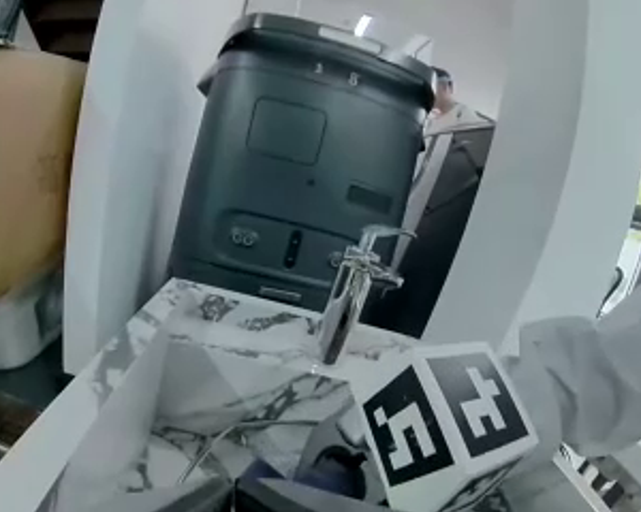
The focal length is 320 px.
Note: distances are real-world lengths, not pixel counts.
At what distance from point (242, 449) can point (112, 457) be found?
0.221m

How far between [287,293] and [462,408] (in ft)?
2.090

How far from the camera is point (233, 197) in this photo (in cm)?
70.7

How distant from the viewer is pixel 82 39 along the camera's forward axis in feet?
5.484

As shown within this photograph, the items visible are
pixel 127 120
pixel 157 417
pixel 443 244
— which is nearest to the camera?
pixel 157 417

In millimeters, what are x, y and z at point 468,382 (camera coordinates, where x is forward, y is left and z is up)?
(157, -78, -61)

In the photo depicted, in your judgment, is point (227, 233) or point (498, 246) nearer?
point (498, 246)

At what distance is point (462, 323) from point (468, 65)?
5.884 meters

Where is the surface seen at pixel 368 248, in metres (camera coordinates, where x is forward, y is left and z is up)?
(0.382, -0.055, 0.009)

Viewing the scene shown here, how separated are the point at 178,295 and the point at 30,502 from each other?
0.296 m

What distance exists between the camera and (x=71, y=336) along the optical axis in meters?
0.604

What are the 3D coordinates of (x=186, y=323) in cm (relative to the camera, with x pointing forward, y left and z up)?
(37.8, 16.8, -8.3)

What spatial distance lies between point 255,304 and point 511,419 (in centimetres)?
32.9

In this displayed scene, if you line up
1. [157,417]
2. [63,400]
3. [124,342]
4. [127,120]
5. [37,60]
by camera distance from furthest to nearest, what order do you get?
[127,120] → [37,60] → [157,417] → [124,342] → [63,400]

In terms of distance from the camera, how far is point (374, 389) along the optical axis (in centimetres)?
17.7

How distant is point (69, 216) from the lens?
1.847 feet

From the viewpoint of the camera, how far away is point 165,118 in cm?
79.9

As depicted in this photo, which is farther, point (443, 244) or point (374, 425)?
point (443, 244)

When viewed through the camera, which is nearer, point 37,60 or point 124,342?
point 124,342

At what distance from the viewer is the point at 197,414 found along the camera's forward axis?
34.8 centimetres

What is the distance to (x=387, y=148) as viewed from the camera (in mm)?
772

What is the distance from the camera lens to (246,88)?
678mm

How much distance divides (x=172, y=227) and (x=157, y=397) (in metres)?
0.853
